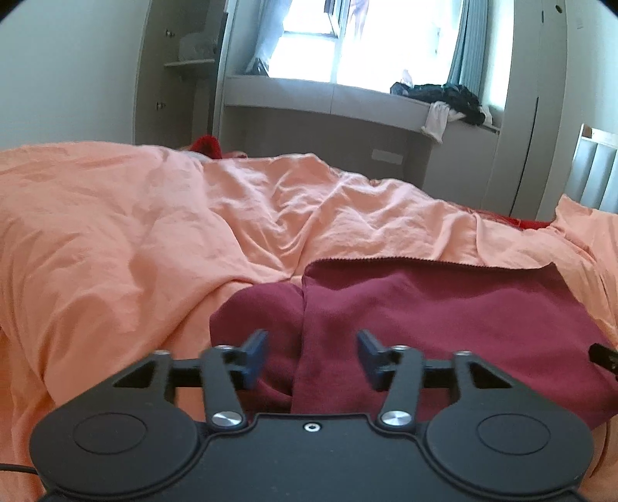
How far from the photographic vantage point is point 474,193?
1717 millimetres

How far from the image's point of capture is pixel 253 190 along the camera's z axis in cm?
57.4

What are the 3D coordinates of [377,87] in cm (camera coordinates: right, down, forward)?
(55.8, -157.8, 213.4)

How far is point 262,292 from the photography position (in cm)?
20.4

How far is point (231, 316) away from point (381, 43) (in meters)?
2.836

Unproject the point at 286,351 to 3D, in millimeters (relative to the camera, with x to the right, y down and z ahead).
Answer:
(-17, 53, 179)

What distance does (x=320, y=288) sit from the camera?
0.274 m

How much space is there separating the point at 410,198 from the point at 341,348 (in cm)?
52.9

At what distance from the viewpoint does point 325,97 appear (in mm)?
1547

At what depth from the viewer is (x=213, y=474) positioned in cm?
4.4

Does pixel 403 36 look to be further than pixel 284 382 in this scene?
Yes

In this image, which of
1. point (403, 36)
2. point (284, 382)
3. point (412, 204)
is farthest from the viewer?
point (403, 36)

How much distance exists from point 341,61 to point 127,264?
248.1 cm

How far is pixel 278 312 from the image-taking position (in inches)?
7.63

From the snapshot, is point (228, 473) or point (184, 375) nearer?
point (228, 473)

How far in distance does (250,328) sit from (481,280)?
277 mm

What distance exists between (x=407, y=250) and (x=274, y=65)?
7.529 ft

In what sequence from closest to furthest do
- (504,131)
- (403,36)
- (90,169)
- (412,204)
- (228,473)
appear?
(228,473) < (90,169) < (412,204) < (504,131) < (403,36)

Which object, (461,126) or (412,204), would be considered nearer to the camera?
(412,204)

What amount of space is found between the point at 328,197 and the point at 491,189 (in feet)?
5.602

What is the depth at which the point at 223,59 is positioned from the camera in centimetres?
132.4

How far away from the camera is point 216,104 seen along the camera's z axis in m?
1.439

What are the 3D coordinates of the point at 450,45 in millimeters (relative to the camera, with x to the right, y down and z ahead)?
(1166, -1900, 1710)
